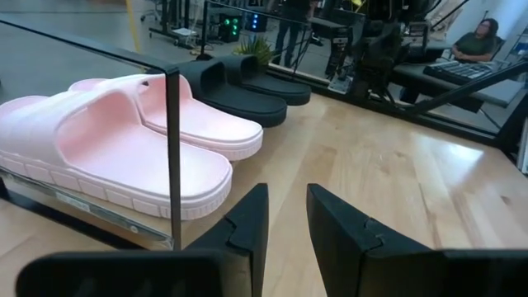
[request] Which lies nearer to the arm's fingertips, the upright bar at (172, 157) or the pink slides at (124, 141)?
[reply] the upright bar
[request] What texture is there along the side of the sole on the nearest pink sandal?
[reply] The side of the sole has a row of grooves that divide it into block-like segments.
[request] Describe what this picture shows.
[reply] A black gripper points toward a pale pink pair and a black pair of slide sandals on a rack over a light wooden surface, with equipment and people in the background.
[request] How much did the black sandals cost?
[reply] Can't tell from the photo.
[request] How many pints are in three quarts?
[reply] There are six pints in three quarts.
